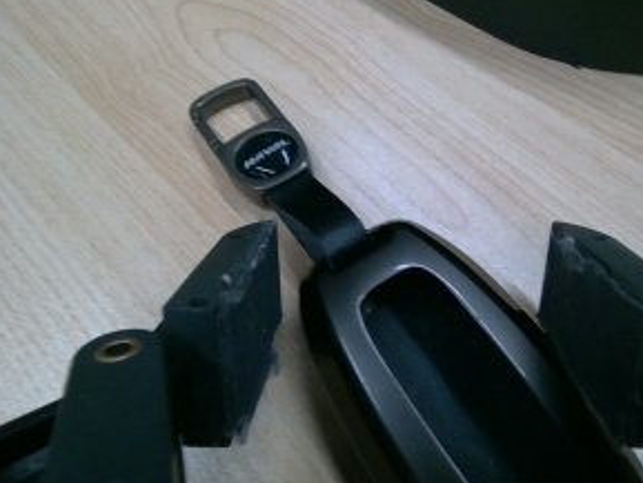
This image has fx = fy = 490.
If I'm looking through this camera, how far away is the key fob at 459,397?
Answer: 0.075 m
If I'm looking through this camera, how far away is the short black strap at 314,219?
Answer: 0.094 m
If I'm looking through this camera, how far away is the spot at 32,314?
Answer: 0.116 m
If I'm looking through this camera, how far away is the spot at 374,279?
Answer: 0.085 m
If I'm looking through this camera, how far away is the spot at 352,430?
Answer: 0.077 m
